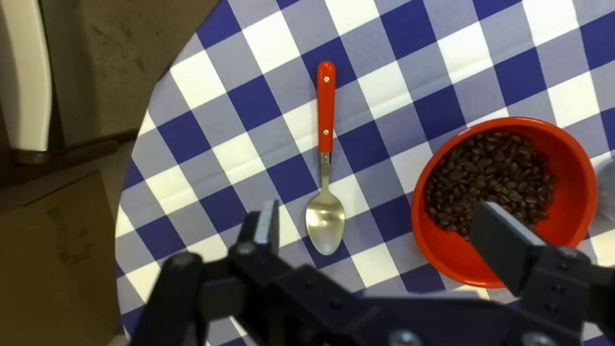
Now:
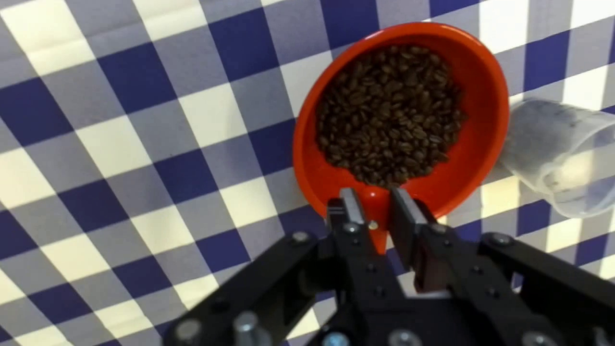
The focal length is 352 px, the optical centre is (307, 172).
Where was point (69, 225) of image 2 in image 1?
hidden
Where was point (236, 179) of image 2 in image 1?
[364, 246]
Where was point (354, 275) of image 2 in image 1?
on the gripper
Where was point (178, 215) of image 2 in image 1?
hidden
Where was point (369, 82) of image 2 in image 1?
[464, 162]
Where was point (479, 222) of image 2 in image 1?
hidden
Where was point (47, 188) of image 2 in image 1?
hidden
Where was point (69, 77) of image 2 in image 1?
[250, 183]
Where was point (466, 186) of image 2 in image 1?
[571, 240]
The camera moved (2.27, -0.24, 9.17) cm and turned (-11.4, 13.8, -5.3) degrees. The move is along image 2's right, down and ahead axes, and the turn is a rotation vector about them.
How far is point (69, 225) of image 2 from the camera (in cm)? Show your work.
Match in image 1: hidden, so can't triangulate
Depth by eye ~ 29.4 cm
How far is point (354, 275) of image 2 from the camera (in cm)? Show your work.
Match in image 1: it moves with the camera, so can't triangulate
Depth by eye ~ 9.7 cm
